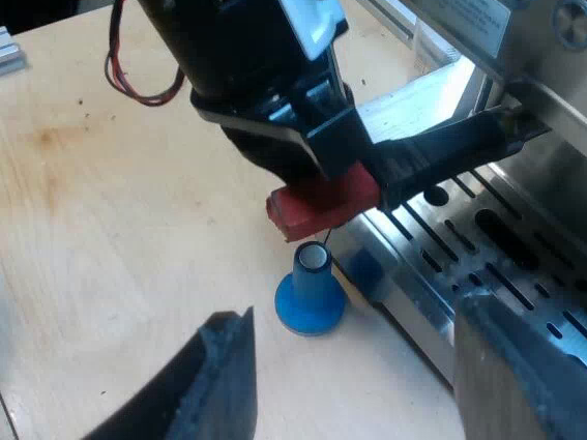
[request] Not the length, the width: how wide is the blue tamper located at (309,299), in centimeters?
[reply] 4.7
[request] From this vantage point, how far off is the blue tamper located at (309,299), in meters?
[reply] 0.432
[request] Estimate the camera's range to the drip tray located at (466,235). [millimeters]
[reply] 443
